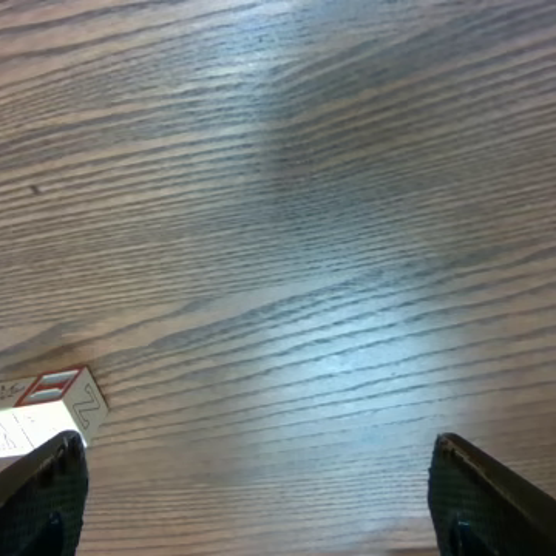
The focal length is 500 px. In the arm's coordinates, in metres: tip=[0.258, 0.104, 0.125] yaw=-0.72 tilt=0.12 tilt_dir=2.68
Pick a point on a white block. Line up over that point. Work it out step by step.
White block: pixel (48, 403)
Where the gripper would land: (292, 219)
Gap right in the image ≈ -0.114 m
Gap up in the image ≈ -0.089 m
Image right, in the arm's axes = (cos(yaw), sin(yaw)) = (cos(-0.72), sin(-0.72)) = (0.752, -0.659)
Image up, in the arm's axes = (-sin(yaw), cos(yaw)) = (0.659, 0.752)
Move = gap right × image right + gap up × image up = -0.114 × (0.752, -0.659) + (-0.089) × (0.659, 0.752) = (-0.144, 0.008) m
Goal = tip + move = (0.258, 0.104) + (-0.144, 0.008) = (0.114, 0.112) m
Length of the move = √((-0.144)² + 0.008²) = 0.144 m
Lined up before moving (within 0.02 m)? 0.144 ≥ 0.02, so no
